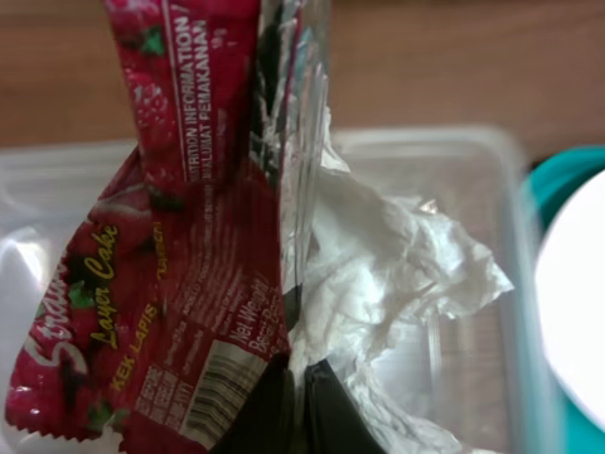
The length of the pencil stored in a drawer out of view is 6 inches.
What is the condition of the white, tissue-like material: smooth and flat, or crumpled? Crumpled
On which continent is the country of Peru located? Peru is located in South America.
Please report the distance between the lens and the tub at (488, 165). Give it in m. 0.274
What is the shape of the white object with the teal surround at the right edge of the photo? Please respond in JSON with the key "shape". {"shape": "round"}
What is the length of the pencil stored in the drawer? The pencil stored in the drawer is 6 inches long.
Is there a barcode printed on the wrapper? Yes, a barcode is printed on the wrapper.
